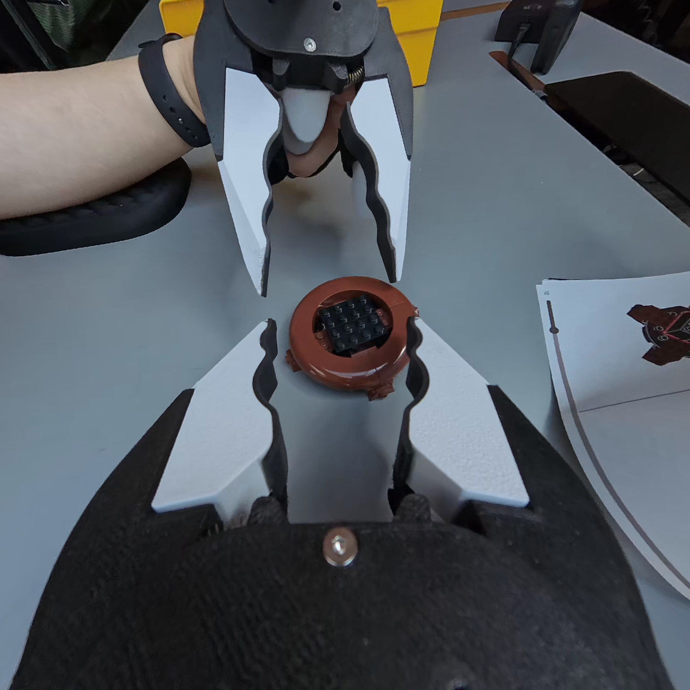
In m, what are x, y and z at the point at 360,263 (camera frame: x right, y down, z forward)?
(0.012, -0.062, 0.221)

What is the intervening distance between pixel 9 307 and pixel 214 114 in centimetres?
24.0

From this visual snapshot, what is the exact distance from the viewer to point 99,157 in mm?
231

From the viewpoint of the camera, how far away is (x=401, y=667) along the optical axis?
3.8cm

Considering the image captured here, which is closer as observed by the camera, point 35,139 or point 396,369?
point 396,369

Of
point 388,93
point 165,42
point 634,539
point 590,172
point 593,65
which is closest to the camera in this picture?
point 634,539

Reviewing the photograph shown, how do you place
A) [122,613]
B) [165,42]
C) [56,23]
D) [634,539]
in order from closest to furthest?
[122,613] < [634,539] < [165,42] < [56,23]

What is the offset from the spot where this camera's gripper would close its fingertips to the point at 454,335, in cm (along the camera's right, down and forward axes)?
(7.1, 0.7, 3.0)

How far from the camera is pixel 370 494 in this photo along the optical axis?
143mm

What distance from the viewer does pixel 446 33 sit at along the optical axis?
43.9 centimetres

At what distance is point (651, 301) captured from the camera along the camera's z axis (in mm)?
168

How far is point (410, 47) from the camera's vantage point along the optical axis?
12.72 inches

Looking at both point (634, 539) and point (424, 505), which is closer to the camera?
point (424, 505)

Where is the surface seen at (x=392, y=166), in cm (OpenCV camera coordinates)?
(2.5, -9.5, 15.4)

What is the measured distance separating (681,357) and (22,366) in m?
0.386

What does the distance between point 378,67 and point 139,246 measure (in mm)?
231

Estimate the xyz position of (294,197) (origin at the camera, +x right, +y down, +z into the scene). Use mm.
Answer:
(-47, -137, 269)

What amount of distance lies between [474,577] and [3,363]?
30.4 cm

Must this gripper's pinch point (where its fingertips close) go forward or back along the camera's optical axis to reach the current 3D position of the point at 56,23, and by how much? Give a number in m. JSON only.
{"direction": "forward", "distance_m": 0.444}

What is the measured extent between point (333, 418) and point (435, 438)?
3.78 inches

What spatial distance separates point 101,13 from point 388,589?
1.082m

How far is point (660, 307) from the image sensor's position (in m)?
0.163

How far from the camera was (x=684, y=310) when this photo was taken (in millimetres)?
155

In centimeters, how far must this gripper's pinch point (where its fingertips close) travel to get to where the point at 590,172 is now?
26.9

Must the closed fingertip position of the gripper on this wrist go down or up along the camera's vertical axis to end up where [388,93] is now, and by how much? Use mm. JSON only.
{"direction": "up", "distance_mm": 117}

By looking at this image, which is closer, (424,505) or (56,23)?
(424,505)

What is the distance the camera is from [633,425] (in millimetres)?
121
